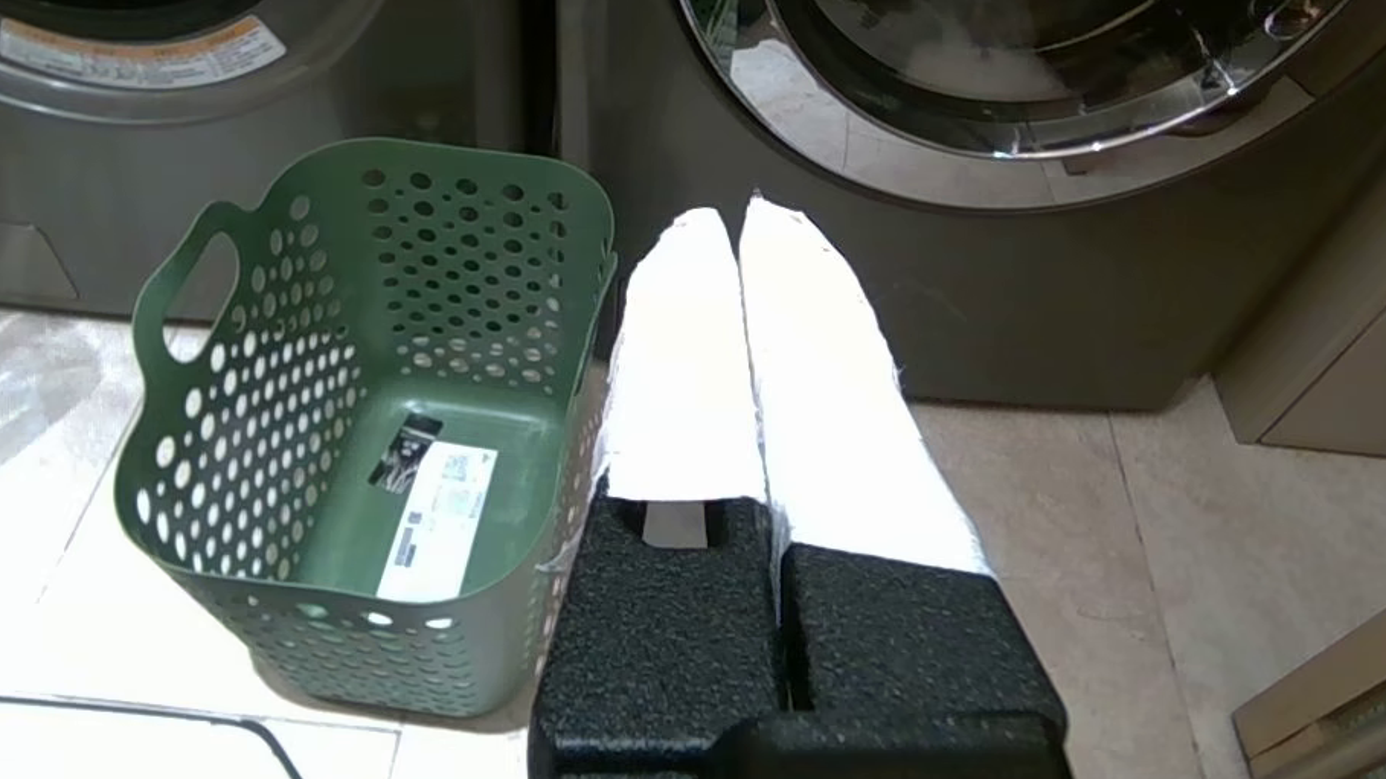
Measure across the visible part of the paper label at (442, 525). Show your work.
Actual size ≈ 7.3 cm
Edge pixels: (402, 513), (476, 536)
Apparent size = sqrt((476 - 402)^2 + (536 - 513)^2) = 77 px
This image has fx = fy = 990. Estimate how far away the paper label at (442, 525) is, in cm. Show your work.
Depth = focal length * actual size / apparent size = 990 * 7.3 / 77 = 93.9 cm
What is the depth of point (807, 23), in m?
0.716
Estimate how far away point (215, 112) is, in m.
0.818
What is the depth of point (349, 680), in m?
0.717
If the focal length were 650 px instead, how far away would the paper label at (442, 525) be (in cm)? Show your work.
Depth = focal length * actual size / apparent size = 650 * 7.3 / 77 = 61.6 cm
